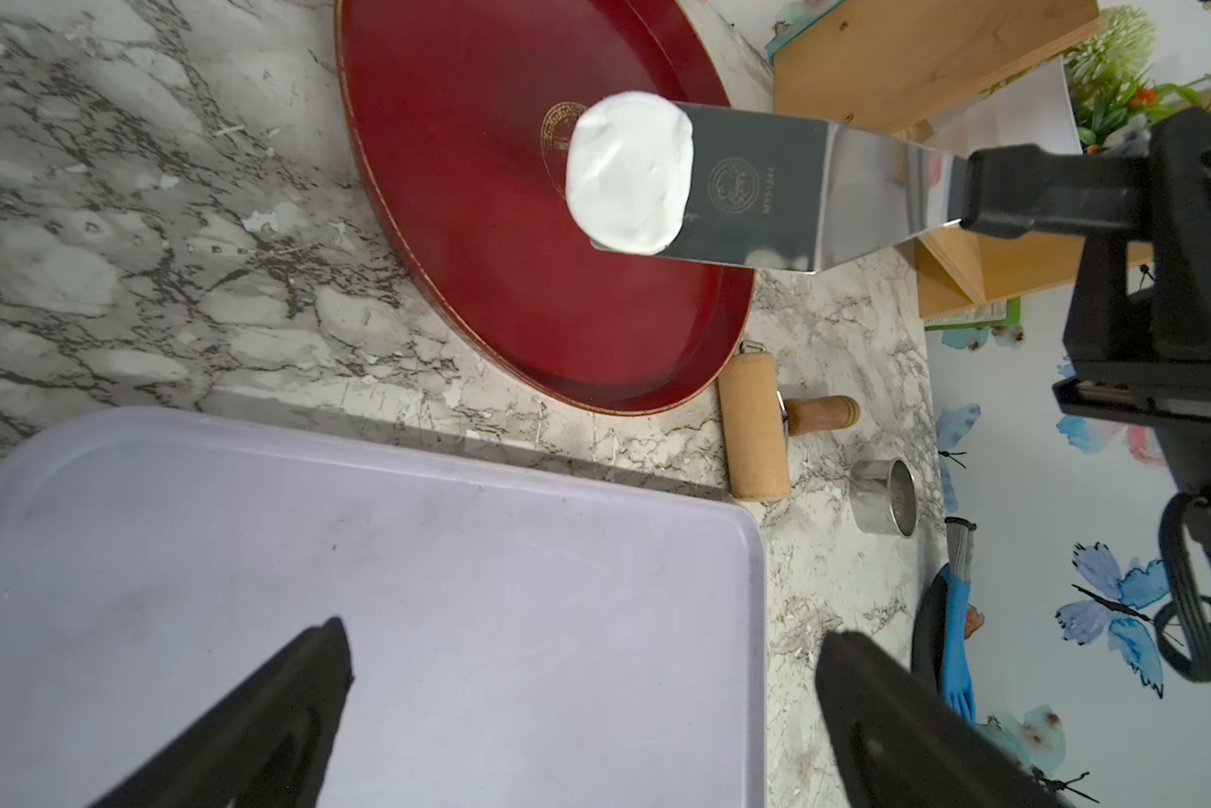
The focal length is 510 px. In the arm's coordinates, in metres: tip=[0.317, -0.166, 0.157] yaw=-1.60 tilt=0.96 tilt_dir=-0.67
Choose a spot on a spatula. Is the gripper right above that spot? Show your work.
Spatula: pixel (774, 187)
Going straight down, the gripper lands at: (348, 577)
Error right in the picture ≈ 0.095 m
Error up in the picture ≈ 0.132 m
Picture right, in the arm's axes = (cos(yaw), sin(yaw)) = (cos(-1.60), sin(-1.60)) = (-0.029, -1.000)
Picture up, in the arm's axes = (-sin(yaw), cos(yaw)) = (1.000, -0.029)
Move = error right × picture right + error up × picture up = 0.095 × (-0.029, -1.000) + 0.132 × (1.000, -0.029) = (0.129, -0.099) m
New position = tip + move = (0.317, -0.166) + (0.129, -0.099) = (0.446, -0.265) m
Distance to move = √(0.129² + (-0.099)²) = 0.163 m
Lined up (within 0.02 m)? 0.163 ≥ 0.02, so no
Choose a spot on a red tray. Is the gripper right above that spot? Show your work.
Red tray: pixel (479, 62)
Going straight down, the gripper lands at: (348, 577)
Error right in the picture ≈ 0.039 m
Error up in the picture ≈ 0.244 m
Picture right, in the arm's axes = (cos(yaw), sin(yaw)) = (cos(-1.60), sin(-1.60)) = (-0.029, -1.000)
Picture up, in the arm's axes = (-sin(yaw), cos(yaw)) = (1.000, -0.029)
Move = error right × picture right + error up × picture up = 0.039 × (-0.029, -1.000) + 0.244 × (1.000, -0.029) = (0.243, -0.046) m
New position = tip + move = (0.317, -0.166) + (0.243, -0.046) = (0.560, -0.212) m
Distance to move = √(0.243² + (-0.046)²) = 0.247 m
Lined up (within 0.02 m)? 0.247 ≥ 0.02, so no
